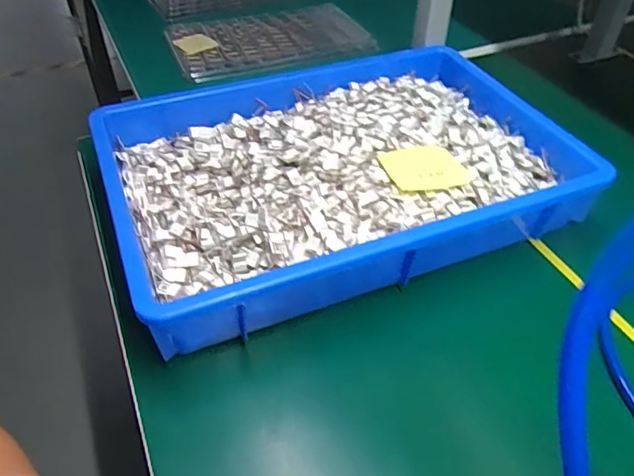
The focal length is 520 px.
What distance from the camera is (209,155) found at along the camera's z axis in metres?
0.56

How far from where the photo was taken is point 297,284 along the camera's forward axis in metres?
0.39

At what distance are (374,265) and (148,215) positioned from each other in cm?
20.5

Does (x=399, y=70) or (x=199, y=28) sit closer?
(x=399, y=70)

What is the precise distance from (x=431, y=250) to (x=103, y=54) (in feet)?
3.19

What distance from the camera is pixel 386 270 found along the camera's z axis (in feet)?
1.41

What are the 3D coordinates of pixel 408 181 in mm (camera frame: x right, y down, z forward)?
(85, -53, 489)

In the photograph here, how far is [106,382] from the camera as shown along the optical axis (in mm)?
2020

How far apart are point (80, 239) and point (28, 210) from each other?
0.668 ft

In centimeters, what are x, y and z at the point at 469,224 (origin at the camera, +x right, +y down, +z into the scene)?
(12.6, -1.2, 43.0)

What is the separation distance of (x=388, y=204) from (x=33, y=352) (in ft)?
6.43

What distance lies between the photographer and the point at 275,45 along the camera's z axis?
30.52 inches

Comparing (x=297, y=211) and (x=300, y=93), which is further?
(x=300, y=93)

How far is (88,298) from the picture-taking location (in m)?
2.01

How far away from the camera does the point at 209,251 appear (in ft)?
1.45

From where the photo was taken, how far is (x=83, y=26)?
1.12 metres

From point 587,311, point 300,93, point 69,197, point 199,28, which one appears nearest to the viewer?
point 587,311

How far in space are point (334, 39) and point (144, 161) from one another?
41.7 centimetres

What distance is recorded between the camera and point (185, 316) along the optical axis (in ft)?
1.18

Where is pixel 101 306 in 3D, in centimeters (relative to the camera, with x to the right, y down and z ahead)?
(-84.4, 26.8, 203.7)

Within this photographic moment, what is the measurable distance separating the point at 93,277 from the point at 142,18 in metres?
1.25

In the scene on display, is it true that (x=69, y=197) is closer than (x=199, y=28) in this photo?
No

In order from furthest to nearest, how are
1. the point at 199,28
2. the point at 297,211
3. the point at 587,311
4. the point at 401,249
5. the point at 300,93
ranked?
1. the point at 199,28
2. the point at 300,93
3. the point at 297,211
4. the point at 401,249
5. the point at 587,311
